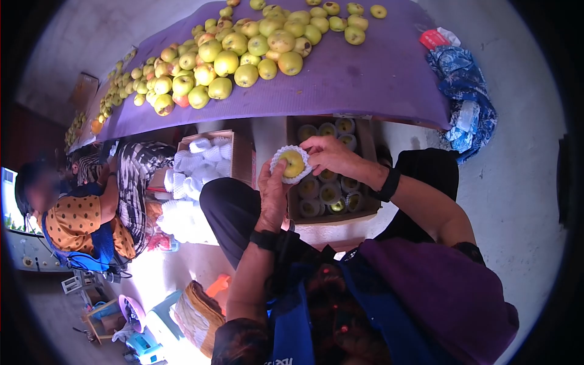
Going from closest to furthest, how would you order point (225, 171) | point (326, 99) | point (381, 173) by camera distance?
point (381, 173), point (326, 99), point (225, 171)

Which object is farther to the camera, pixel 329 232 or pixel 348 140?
pixel 329 232

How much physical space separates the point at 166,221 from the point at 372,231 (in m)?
0.83

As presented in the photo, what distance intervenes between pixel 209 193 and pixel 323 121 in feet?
1.80

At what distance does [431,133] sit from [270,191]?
828 millimetres

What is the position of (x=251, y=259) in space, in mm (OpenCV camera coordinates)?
(-69, 154, 338)

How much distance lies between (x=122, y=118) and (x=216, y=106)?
661 millimetres

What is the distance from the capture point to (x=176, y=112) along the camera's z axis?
503 millimetres

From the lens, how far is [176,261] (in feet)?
2.92

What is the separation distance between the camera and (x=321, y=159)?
338 mm

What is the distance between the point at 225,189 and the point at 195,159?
331 mm

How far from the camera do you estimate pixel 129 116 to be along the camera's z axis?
604mm

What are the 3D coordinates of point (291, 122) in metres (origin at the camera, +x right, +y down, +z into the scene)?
(0.022, -0.247, 0.763)

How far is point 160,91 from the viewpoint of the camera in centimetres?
45.9

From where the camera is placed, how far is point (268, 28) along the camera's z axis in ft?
1.19

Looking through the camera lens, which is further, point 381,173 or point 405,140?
point 405,140

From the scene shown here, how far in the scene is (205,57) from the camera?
0.39 metres

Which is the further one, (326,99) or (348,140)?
(348,140)

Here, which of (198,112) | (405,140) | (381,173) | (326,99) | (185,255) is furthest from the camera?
(185,255)

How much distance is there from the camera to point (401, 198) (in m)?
0.28

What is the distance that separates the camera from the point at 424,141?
0.74 meters

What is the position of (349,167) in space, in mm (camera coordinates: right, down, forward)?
(110, -23, 315)

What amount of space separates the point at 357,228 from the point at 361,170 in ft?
1.66
